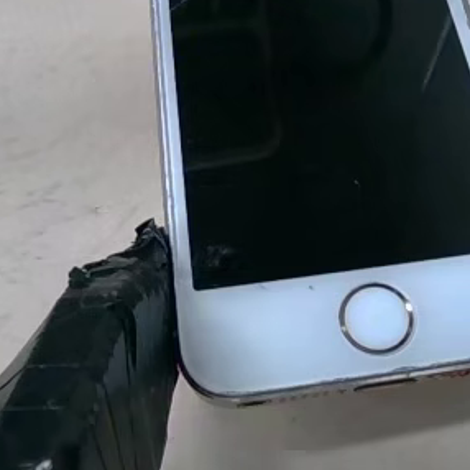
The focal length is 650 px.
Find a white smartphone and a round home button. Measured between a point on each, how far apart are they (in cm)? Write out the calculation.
White smartphone: pixel (359, 247), depth ≈ 9.8 cm
Round home button: pixel (377, 313), depth ≈ 9.4 cm
Offset across the image ≈ 1.0 cm
Depth offset = 9.8 - 9.4 = 0.4 cm
Distance = √(offset across the image² + depth offset²) = √(1.0² + 0.4²) = 1.1 cm
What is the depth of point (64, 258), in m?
0.113
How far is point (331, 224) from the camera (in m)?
0.100
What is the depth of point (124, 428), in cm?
6.9
